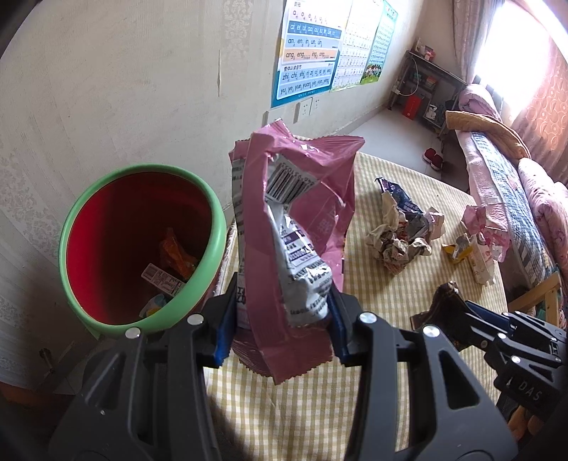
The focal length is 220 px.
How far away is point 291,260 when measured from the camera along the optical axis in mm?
85

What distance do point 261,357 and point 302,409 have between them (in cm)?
13.8

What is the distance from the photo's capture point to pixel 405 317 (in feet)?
0.733

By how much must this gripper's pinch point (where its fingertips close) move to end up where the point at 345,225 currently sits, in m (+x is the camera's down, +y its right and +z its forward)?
(-0.033, 0.039, 0.002)

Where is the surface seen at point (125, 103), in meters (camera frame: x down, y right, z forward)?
(-0.206, -0.269, 0.261)

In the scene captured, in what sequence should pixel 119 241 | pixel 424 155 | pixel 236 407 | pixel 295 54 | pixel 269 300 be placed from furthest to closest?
1. pixel 424 155
2. pixel 295 54
3. pixel 119 241
4. pixel 236 407
5. pixel 269 300

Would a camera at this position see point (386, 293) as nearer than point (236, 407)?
No

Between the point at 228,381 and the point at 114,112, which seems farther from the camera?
the point at 114,112

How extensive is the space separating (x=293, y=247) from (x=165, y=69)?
1.334 feet

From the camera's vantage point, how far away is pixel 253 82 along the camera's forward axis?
48.0 centimetres

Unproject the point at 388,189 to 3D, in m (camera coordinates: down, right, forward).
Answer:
(-0.057, 0.179, 0.335)

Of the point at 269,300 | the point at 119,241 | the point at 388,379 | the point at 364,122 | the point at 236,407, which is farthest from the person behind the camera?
the point at 364,122

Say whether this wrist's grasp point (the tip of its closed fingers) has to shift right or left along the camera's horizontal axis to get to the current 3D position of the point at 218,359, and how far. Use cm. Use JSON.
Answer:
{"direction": "left", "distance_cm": 2.2}

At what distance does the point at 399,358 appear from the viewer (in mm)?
62

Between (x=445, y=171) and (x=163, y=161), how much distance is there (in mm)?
1598

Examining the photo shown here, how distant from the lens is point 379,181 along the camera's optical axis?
32.7cm

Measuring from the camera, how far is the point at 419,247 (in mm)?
221

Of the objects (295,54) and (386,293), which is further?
(295,54)

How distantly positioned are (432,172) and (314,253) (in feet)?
5.450

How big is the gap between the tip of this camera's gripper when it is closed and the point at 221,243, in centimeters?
11.2

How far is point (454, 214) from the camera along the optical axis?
1.167 feet

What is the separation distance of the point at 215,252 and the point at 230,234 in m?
0.050

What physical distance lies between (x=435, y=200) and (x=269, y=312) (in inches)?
17.36

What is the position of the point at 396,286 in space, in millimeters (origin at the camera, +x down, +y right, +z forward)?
(84, 149, 249)

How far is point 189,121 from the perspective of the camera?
0.410 m

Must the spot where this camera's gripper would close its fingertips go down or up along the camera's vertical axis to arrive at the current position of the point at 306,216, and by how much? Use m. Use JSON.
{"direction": "up", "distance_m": 0.038}

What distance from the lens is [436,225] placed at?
0.292m
